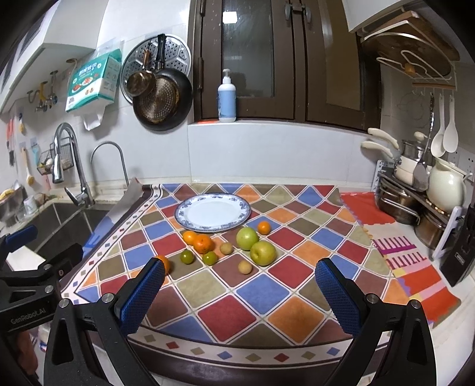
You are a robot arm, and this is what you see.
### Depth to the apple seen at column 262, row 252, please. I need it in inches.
12.9 in

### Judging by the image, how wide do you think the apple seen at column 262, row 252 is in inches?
2.0 in

